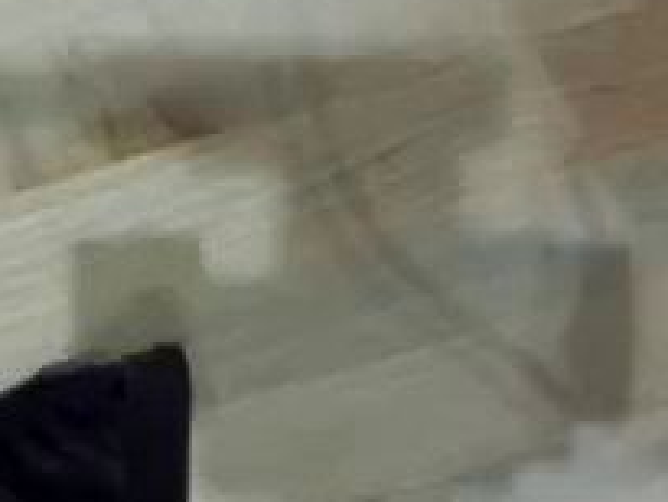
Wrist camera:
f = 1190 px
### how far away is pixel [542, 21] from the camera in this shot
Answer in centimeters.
41.9 centimeters.

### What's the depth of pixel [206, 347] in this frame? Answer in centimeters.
41.0 centimeters.

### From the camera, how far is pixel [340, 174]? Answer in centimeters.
41.3 centimeters.

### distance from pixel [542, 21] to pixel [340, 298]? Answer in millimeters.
117 millimeters.

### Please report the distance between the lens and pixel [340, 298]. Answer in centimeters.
41.5 centimeters.

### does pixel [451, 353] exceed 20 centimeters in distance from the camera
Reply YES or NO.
YES.

